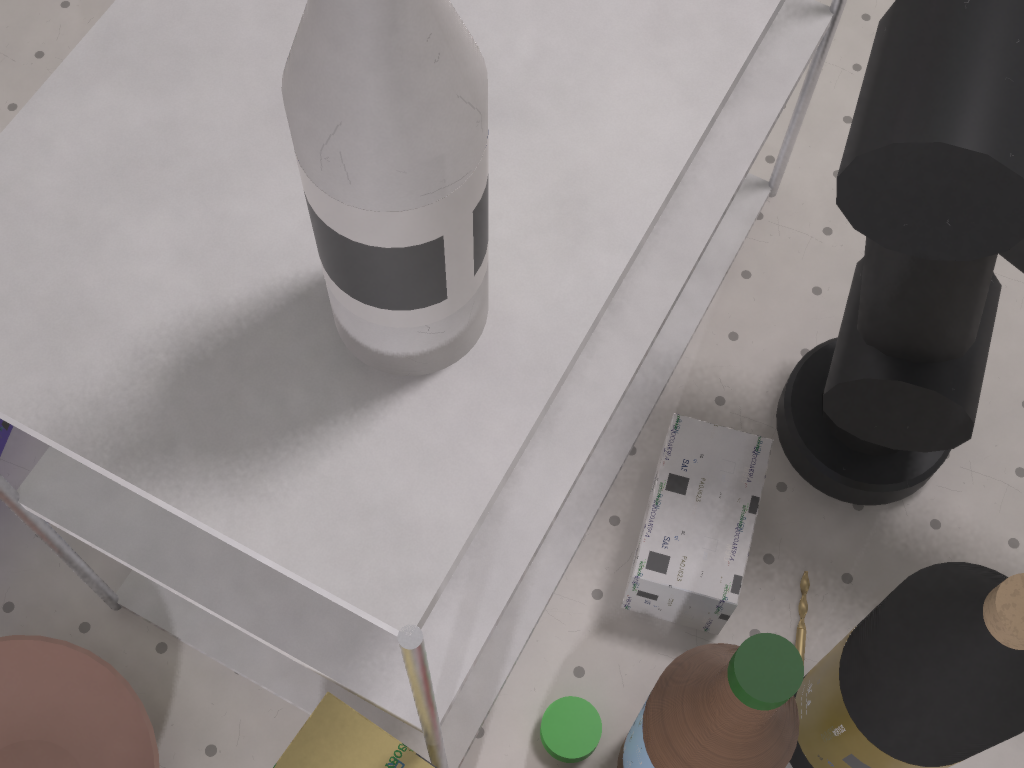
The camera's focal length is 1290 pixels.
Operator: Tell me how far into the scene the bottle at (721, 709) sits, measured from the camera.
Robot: Depth: 59.4 centimeters.
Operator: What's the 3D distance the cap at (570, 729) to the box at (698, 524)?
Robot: It's about 15.3 centimeters.
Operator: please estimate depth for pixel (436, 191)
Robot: It's roughly 38.2 centimeters from the lens.
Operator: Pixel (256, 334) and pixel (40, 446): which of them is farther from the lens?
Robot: Looks like pixel (40, 446).
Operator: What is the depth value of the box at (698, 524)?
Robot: It's 81.5 centimeters away.
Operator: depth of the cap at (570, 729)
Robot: Estimated at 81.7 centimeters.
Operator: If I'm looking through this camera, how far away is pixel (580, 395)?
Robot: Roughly 70.4 centimeters.
